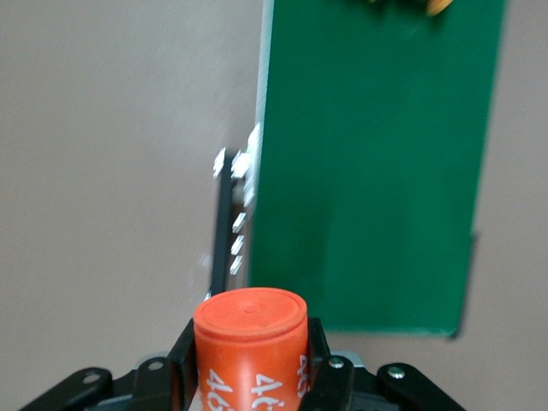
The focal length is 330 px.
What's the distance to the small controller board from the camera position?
Not in view
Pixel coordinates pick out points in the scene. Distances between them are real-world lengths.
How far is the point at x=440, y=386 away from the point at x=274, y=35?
13.1 inches
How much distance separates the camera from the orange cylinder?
4.2 inches
